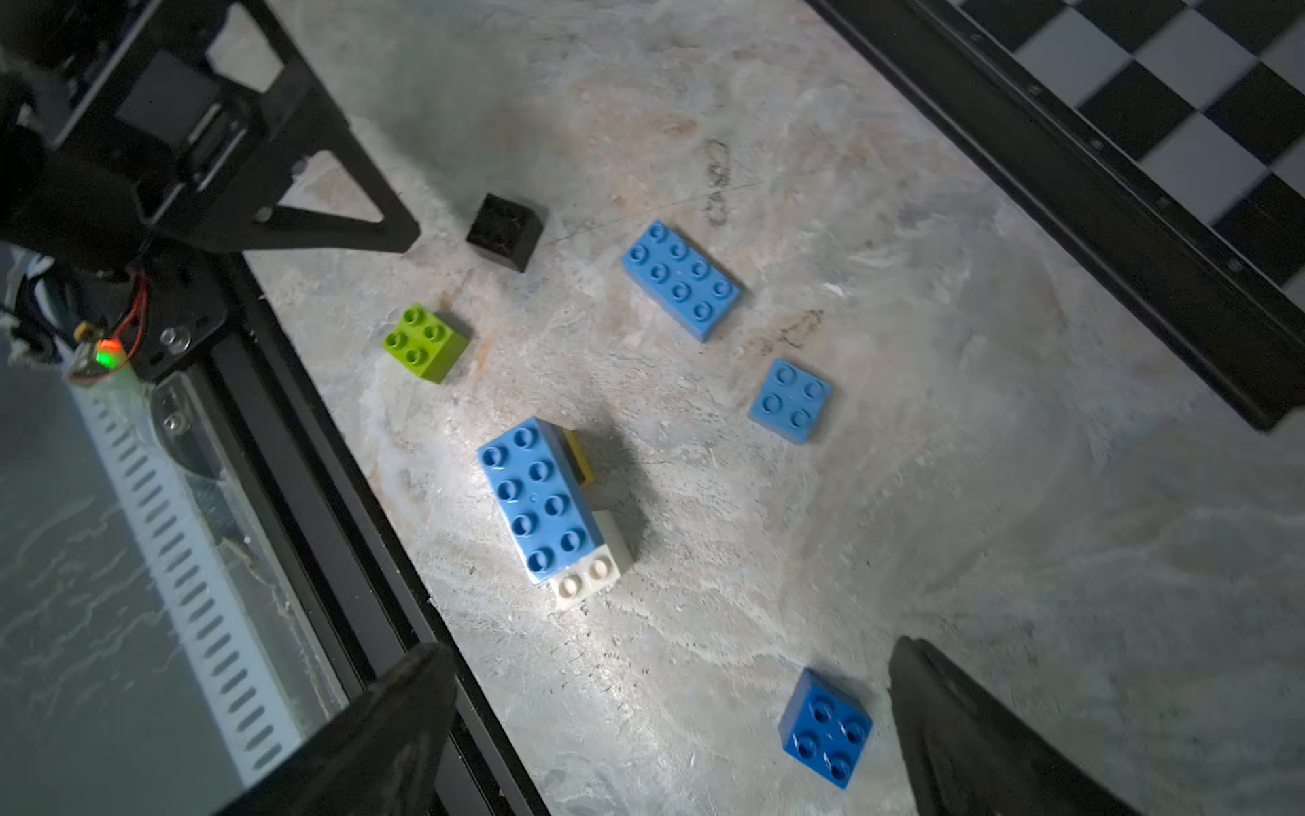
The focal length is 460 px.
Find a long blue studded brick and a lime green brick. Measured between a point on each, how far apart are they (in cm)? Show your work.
Long blue studded brick: pixel (673, 273), depth ≈ 24.8 cm
Lime green brick: pixel (423, 344), depth ≈ 25.8 cm
Gap across the image ≈ 14.4 cm
Depth gap = 25.8 − 24.8 = 1.0 cm
Straight-line distance = √(gap across the image² + depth gap²) = √(14.4² + 1.0²) = 14.4 cm
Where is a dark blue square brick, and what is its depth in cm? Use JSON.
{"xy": [822, 723], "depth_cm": 21.5}
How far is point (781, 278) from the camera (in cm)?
26.2
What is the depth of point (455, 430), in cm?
26.8
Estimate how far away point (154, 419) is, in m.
0.288
